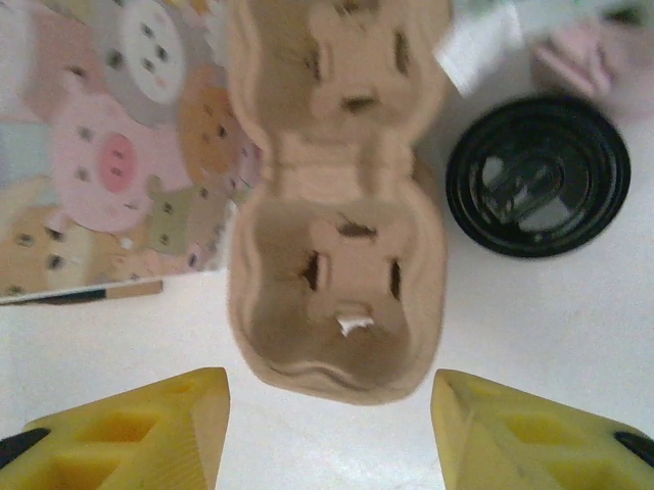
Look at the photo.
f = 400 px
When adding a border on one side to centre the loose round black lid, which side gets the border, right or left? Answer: right
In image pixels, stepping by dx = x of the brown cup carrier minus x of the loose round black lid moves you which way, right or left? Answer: left
